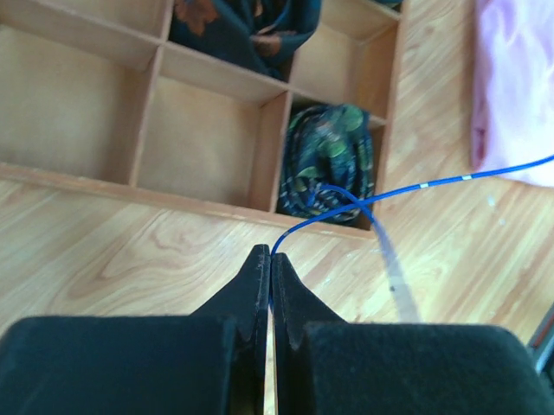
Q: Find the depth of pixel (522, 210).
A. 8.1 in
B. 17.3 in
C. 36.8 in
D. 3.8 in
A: B. 17.3 in
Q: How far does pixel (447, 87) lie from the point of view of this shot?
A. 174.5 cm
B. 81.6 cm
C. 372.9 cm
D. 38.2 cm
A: D. 38.2 cm
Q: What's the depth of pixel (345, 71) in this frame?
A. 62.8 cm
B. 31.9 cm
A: B. 31.9 cm
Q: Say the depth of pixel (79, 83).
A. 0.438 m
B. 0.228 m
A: B. 0.228 m
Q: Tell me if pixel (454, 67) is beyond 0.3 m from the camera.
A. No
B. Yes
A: B. Yes
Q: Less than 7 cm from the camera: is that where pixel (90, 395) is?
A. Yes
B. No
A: A. Yes
